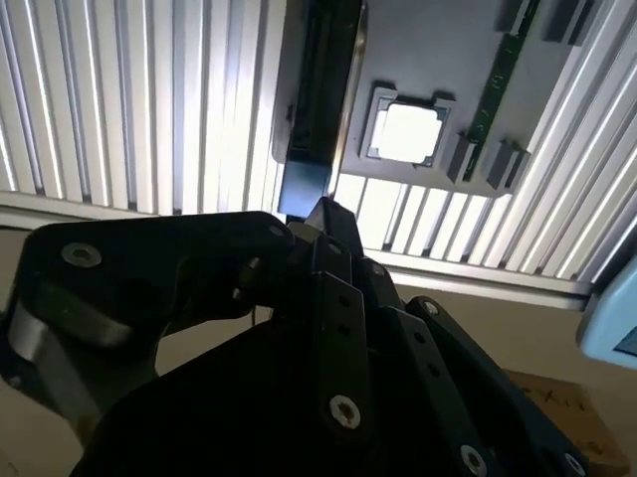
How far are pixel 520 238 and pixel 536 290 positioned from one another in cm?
7.5

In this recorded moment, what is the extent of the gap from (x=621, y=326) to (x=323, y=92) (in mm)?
408

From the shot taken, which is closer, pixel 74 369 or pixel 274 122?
pixel 74 369

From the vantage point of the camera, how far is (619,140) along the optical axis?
1.067 feet

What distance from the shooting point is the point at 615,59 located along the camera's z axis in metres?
0.29

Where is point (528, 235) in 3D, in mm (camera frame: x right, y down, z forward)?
(199, -2, 371)

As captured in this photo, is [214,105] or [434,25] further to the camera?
[214,105]

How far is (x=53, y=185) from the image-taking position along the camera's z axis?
34.3 centimetres

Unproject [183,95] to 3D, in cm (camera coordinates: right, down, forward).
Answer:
(-10.4, -11.0, 30.3)

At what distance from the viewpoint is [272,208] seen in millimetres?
354

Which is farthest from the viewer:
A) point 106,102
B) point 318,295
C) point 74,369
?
point 106,102

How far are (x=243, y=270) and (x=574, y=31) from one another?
0.28 metres

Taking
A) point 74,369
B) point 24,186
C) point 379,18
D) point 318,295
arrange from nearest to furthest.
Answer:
point 74,369
point 318,295
point 379,18
point 24,186

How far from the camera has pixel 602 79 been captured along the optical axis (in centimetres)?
30.0

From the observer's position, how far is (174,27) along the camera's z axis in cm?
27.8

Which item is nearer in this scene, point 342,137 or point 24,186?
point 342,137

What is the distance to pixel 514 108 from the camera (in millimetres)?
301

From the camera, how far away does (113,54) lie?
0.29 m

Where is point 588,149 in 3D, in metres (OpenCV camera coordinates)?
(0.228, -0.074, 0.329)

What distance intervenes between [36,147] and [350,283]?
340 mm

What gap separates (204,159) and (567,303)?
15.53 inches

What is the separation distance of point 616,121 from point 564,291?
18.0 cm

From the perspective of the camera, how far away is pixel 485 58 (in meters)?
0.28
